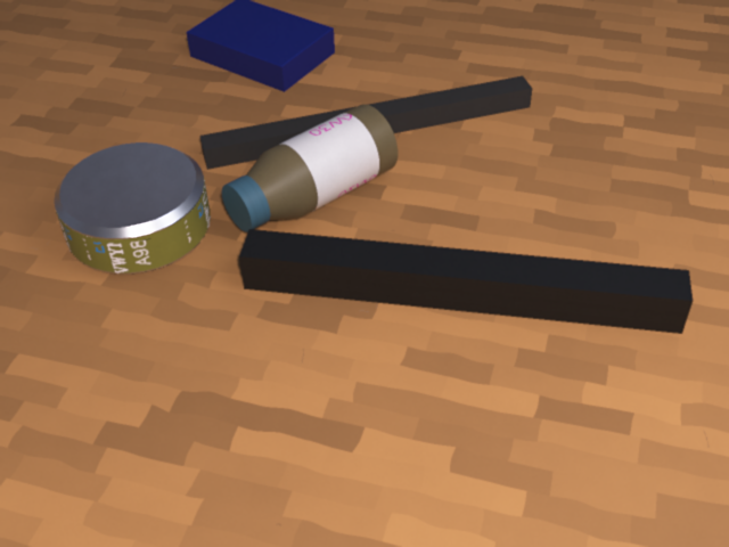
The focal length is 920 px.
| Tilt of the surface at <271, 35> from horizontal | 0° |
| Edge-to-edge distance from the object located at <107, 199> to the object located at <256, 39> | 12 centimeters |
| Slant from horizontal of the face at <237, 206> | 90° |
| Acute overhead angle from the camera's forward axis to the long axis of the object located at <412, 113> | 75° |
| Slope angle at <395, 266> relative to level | 2° |
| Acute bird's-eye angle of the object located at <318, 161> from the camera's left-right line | 40° |
